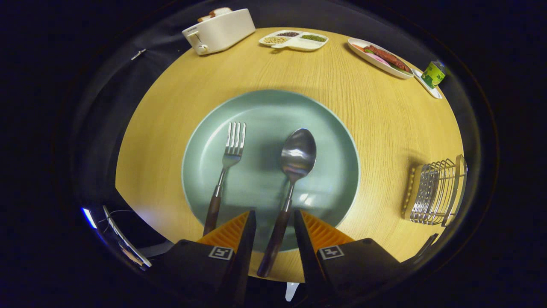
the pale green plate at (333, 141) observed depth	14.8 cm
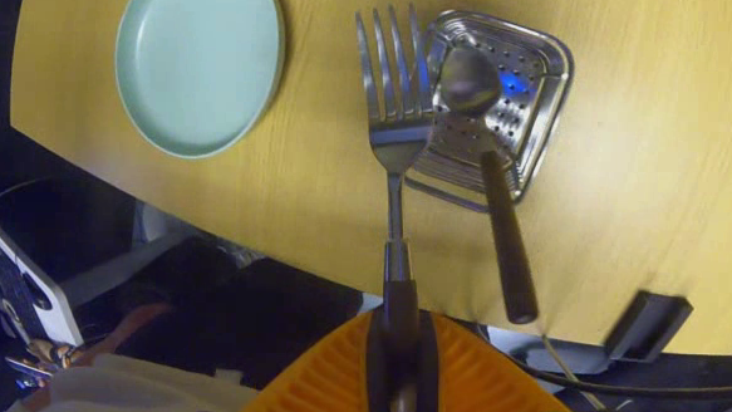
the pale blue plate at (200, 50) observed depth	32.3 cm
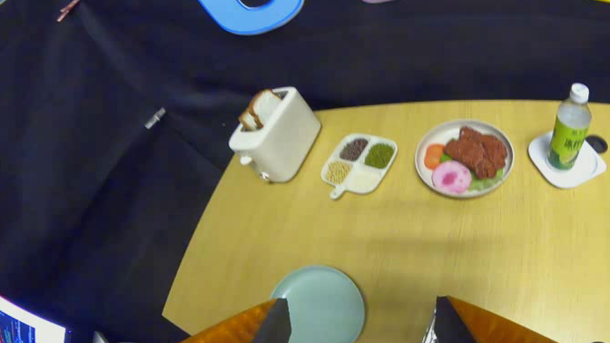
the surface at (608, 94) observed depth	46.5 cm
